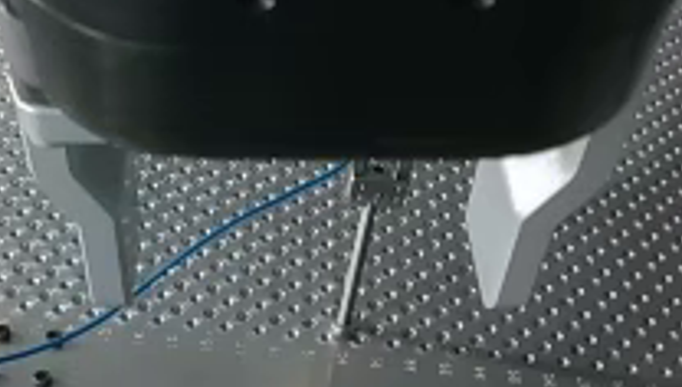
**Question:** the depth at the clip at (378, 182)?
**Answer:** 0.515 m.

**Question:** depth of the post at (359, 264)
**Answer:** 0.560 m.

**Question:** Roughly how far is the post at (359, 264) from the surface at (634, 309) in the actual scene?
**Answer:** 0.195 m.

